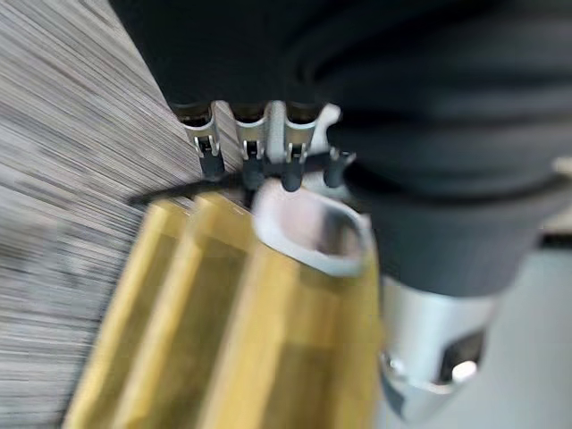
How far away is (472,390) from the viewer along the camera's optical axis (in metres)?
0.367

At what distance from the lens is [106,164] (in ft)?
1.771

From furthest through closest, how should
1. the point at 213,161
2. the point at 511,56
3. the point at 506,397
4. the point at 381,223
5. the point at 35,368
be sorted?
the point at 35,368 → the point at 506,397 → the point at 213,161 → the point at 381,223 → the point at 511,56

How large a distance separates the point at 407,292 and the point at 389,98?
43 millimetres

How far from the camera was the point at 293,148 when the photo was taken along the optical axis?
0.126 m

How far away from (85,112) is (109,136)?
0.053 meters

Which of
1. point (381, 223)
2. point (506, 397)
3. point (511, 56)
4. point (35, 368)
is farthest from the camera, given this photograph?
point (35, 368)

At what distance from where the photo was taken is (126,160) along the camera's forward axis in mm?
565

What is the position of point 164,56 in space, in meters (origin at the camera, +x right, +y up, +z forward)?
(-0.029, 0.039, 0.063)

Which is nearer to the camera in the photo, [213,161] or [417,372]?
[417,372]

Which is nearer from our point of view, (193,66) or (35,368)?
(193,66)

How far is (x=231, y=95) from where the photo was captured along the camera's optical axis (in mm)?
76

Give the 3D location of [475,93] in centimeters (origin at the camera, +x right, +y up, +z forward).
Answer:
(2.6, 2.0, 4.0)

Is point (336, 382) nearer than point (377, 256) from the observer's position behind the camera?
No

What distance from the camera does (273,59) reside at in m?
0.063

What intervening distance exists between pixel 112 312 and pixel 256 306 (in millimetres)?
355

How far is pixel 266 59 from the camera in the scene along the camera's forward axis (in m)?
0.063

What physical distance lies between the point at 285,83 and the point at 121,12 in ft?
0.119

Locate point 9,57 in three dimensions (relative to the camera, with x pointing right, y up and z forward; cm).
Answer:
(-45.1, 27.6, 43.0)

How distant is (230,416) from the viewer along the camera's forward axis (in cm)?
27.6

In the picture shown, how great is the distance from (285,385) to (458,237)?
1.096ft

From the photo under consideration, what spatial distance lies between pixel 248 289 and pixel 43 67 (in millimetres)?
533

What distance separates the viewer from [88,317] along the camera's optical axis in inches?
20.61
